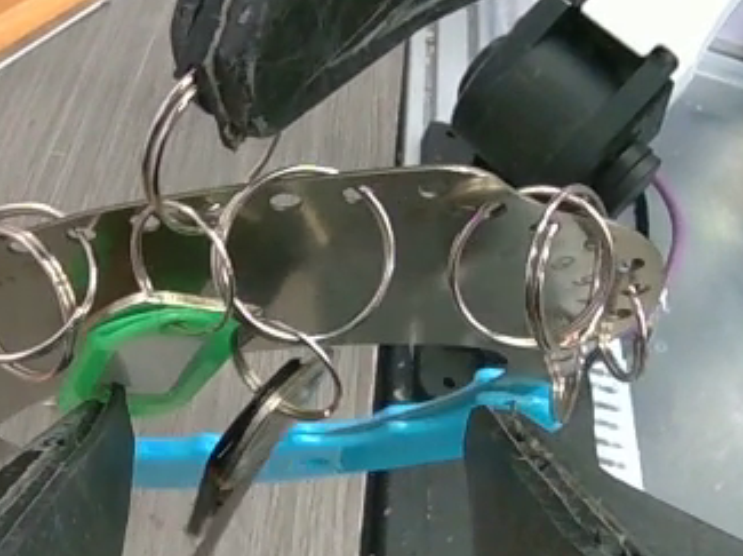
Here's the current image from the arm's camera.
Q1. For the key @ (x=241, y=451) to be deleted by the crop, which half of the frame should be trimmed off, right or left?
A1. left

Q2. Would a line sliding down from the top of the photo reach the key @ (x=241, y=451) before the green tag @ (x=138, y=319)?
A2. no

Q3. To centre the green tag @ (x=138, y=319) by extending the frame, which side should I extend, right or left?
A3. left

